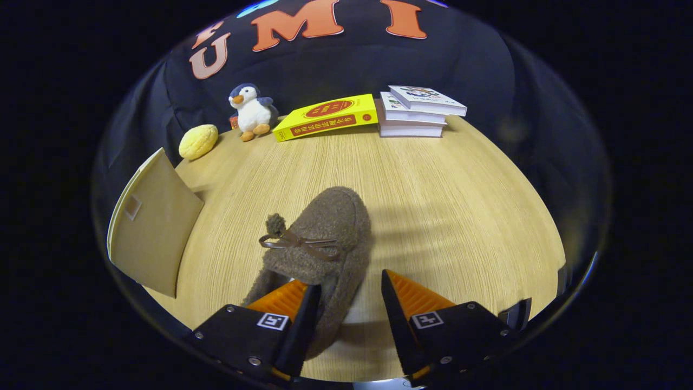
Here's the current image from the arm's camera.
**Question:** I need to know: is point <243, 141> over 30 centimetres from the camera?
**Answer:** Yes

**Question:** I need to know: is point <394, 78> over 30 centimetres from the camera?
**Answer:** Yes

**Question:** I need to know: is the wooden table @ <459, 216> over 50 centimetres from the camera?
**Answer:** No

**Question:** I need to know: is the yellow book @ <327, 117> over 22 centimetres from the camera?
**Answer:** Yes

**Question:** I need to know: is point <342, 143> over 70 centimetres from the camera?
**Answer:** No

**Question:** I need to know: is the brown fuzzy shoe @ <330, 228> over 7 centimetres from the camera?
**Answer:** Yes

